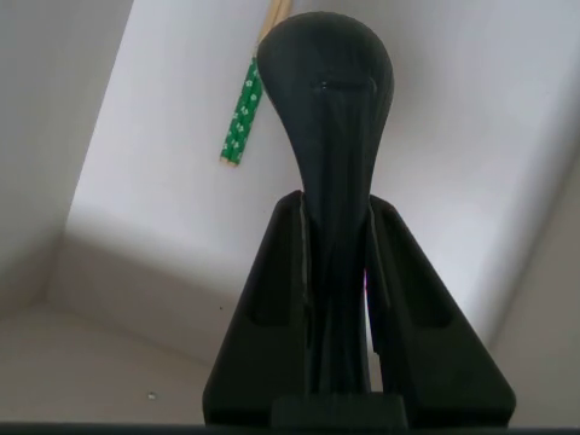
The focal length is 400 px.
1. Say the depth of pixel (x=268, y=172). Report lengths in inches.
Somewhere near 11 inches.
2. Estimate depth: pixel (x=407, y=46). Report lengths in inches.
About 10 inches from the camera.
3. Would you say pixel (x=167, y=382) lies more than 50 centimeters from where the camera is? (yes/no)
no
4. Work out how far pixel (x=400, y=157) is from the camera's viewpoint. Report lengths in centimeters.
Estimated at 26 centimeters.
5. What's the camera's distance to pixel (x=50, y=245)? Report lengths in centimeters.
I'd estimate 29 centimeters.
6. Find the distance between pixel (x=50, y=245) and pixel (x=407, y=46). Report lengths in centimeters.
Somewhere around 28 centimeters.
